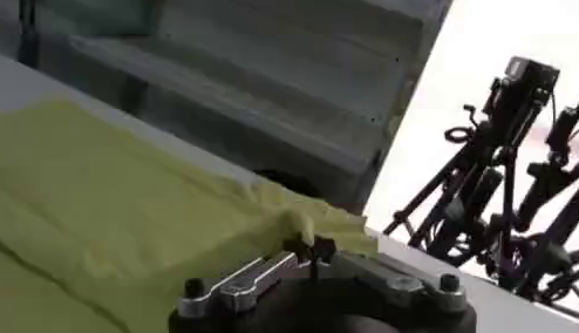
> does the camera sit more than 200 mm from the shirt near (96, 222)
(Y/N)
Y
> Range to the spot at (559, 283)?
1007 mm
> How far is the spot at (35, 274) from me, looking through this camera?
268 mm
